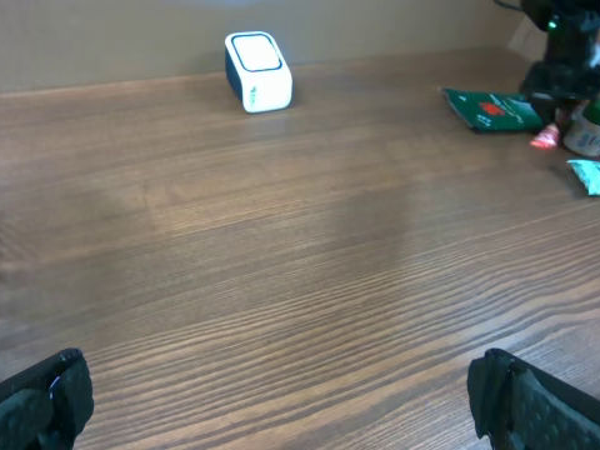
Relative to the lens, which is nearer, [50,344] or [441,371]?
[50,344]

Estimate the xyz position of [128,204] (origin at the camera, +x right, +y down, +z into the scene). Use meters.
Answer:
(-0.215, -0.026, 0.499)

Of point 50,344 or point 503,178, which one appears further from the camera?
point 503,178

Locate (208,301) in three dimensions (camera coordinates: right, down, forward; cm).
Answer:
(-9.6, 8.0, 42.0)

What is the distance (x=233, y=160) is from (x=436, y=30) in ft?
2.04

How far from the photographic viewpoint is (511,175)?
2.142ft

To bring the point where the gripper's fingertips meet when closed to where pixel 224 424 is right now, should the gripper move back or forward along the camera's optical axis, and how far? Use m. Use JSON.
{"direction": "forward", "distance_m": 0.247}

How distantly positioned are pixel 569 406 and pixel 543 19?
0.66 metres

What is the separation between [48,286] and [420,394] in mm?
386

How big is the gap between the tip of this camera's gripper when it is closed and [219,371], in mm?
304

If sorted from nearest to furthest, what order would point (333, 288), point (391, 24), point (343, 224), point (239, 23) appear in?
point (333, 288) → point (343, 224) → point (239, 23) → point (391, 24)

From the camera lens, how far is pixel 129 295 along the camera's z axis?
412 mm

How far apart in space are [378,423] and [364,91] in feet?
1.96

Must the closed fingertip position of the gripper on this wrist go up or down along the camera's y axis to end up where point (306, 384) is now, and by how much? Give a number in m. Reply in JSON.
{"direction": "down", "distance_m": 0.114}

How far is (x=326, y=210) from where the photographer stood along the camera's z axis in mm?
539

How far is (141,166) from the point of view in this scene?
0.55m

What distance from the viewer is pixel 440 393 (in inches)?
15.29

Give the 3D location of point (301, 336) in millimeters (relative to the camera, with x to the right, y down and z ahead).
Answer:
(2, 113, 409)

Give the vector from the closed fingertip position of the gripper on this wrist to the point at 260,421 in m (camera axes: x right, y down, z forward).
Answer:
(-0.030, 0.136, 0.253)

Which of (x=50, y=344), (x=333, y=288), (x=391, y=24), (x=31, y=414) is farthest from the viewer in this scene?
(x=391, y=24)

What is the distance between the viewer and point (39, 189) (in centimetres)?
49.5

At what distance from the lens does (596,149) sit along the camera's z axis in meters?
0.71

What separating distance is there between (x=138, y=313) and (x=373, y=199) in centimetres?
33.6

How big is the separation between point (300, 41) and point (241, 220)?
45.9 centimetres

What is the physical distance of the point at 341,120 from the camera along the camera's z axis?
0.69m

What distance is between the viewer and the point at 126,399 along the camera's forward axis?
0.34 m

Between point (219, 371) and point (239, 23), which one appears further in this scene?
point (239, 23)
